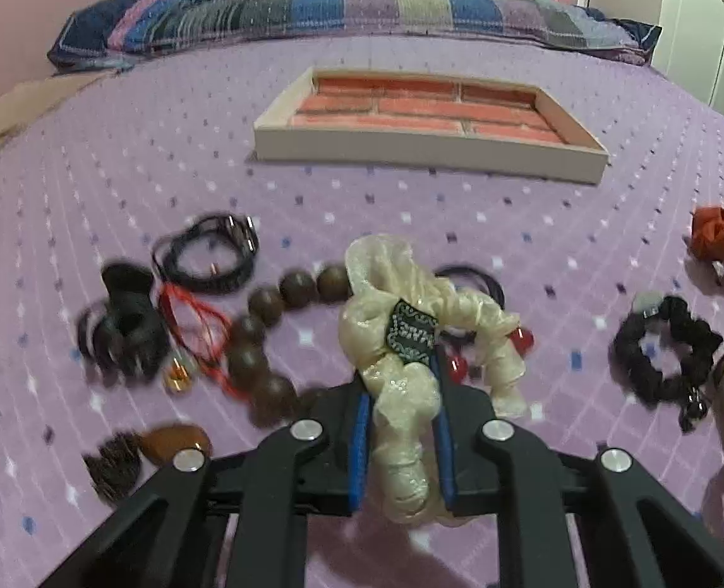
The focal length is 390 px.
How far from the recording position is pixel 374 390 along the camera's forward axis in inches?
3.92

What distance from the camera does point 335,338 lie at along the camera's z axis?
0.190 metres

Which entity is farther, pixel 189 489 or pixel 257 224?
pixel 257 224

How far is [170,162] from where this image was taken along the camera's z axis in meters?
0.347

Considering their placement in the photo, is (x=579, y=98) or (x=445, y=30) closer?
(x=579, y=98)

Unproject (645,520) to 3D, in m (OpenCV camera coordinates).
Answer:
(0.049, 0.044, 0.048)

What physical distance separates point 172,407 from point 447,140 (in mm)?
280

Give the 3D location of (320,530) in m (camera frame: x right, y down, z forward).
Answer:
(-0.017, 0.090, 0.127)

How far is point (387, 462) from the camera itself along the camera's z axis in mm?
88

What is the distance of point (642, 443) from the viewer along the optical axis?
0.135 meters

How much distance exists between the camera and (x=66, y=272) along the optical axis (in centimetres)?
22.1

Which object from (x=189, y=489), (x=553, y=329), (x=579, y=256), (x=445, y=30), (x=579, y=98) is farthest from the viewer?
(x=445, y=30)

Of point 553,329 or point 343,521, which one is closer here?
point 343,521

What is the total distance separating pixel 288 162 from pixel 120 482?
28.6 cm

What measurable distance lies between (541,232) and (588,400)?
0.133 m

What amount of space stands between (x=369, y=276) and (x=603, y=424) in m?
0.128

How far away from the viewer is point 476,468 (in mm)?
70

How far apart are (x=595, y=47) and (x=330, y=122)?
116.6 cm

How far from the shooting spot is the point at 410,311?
108 millimetres

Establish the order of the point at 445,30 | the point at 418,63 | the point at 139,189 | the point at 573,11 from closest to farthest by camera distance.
the point at 139,189
the point at 418,63
the point at 445,30
the point at 573,11

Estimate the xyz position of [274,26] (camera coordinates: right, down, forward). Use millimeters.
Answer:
(-280, -773, 928)

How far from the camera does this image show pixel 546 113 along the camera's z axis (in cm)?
43.1

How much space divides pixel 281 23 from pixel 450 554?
1.229m
